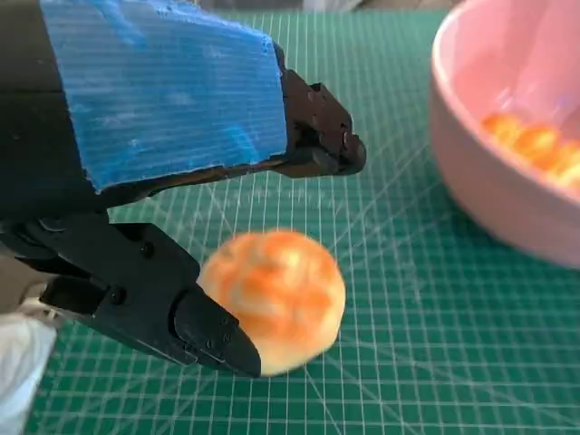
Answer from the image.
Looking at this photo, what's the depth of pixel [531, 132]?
The depth is 200mm.
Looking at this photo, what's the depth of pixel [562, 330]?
The depth is 195mm.
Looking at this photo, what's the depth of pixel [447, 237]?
The depth is 229mm.
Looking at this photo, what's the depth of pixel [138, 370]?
The depth is 190mm.
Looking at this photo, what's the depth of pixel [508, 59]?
The depth is 243mm.
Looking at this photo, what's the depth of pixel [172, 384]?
The depth is 185mm.
